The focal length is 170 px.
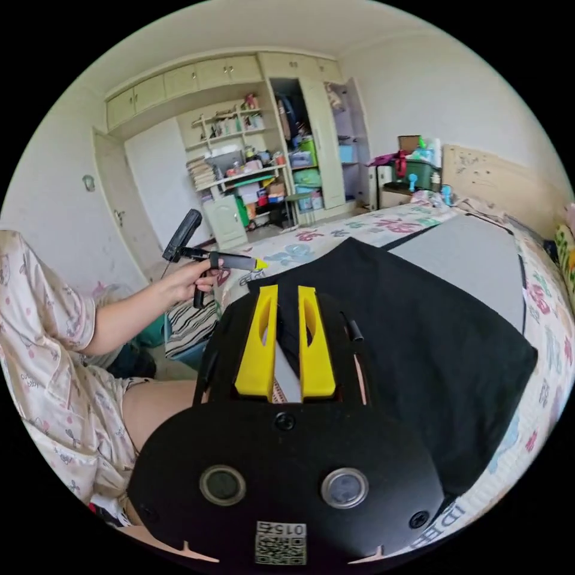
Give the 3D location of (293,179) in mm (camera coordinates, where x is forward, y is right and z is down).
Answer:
(2217, 77, -1695)

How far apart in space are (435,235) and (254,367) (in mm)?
839

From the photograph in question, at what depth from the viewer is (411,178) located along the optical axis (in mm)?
1369

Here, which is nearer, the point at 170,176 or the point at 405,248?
the point at 405,248

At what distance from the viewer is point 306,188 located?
7.610 feet

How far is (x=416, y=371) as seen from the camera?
0.189 m

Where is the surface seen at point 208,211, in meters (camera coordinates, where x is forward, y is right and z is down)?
(1.990, -1.070, -1.086)

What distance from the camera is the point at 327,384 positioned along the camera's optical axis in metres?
0.060

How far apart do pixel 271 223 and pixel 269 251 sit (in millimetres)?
2331

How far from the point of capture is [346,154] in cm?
212.6

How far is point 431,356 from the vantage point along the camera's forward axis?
19.6 cm

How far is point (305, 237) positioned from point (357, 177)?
106.76 inches

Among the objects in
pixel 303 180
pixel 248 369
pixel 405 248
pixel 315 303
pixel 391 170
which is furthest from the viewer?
pixel 303 180

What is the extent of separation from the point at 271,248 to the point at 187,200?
2.375 meters

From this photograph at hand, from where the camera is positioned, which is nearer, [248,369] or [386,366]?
[248,369]

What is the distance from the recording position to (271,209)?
8.335ft

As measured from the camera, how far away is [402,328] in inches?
9.88

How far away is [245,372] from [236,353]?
1.1 centimetres

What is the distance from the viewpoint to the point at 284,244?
680 millimetres

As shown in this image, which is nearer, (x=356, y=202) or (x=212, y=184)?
(x=212, y=184)

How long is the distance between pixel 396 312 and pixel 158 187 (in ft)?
9.991

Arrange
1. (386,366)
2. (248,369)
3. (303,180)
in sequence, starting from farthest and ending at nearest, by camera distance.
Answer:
(303,180), (386,366), (248,369)

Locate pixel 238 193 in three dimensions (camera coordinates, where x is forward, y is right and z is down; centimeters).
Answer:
(217.5, -72.3, -145.0)
